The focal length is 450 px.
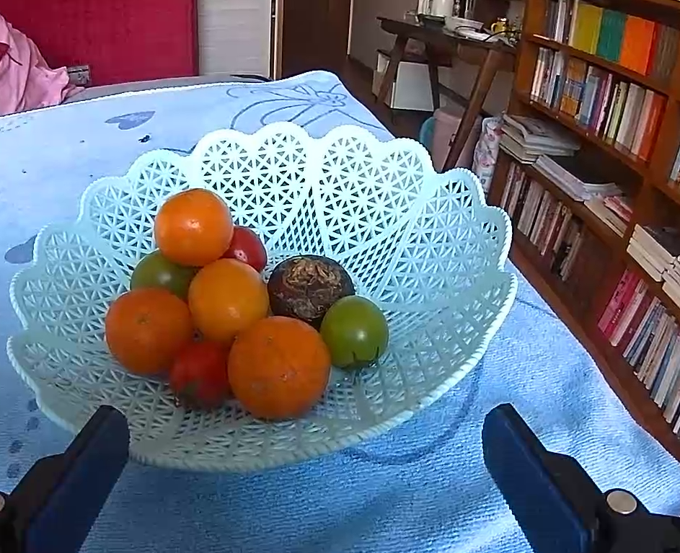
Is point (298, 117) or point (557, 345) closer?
point (557, 345)

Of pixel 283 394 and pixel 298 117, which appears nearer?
pixel 283 394

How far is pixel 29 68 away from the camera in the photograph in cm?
155.4

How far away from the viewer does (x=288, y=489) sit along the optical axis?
144mm

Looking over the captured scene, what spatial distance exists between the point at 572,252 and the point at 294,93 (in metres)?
1.30

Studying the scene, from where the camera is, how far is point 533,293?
0.854ft

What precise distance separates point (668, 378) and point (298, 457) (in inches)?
53.76

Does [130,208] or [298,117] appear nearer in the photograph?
[130,208]

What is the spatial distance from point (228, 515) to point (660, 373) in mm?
1369

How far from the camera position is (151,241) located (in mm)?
234

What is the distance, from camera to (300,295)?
192 mm

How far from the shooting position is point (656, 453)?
16.2 centimetres

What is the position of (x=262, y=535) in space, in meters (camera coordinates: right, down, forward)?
(-0.024, 0.087, 0.129)

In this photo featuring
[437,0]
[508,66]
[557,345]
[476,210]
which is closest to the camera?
[476,210]

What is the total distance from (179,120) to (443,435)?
1.412 ft

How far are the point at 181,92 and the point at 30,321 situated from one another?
51.4cm

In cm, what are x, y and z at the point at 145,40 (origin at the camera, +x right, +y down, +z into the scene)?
(-130.3, -165.0, 253.5)

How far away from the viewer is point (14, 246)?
253 mm

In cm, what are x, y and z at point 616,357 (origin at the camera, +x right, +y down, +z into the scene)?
(90.0, 25.2, 122.0)

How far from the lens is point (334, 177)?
0.26 meters

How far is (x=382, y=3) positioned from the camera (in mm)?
3811

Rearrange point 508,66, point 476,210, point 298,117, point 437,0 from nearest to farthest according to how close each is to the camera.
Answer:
1. point 476,210
2. point 298,117
3. point 508,66
4. point 437,0

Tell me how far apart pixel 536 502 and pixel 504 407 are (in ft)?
0.10
